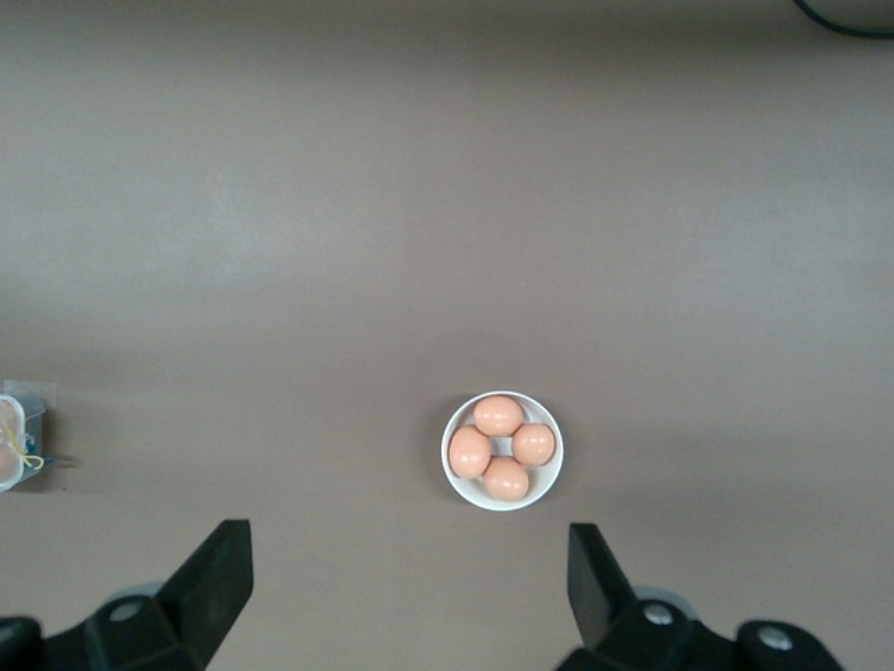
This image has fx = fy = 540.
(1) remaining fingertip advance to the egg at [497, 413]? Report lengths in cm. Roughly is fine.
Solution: 36
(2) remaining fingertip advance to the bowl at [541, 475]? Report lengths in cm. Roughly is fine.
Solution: 36
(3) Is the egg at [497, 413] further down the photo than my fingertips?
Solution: no
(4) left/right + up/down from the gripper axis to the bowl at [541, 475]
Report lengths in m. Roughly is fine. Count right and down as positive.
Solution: (0.10, 0.12)
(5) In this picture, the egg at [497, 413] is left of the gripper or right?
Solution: right
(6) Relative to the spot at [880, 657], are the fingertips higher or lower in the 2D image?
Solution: higher
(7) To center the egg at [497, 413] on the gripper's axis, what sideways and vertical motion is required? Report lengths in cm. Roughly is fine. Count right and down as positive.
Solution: (6, 5)
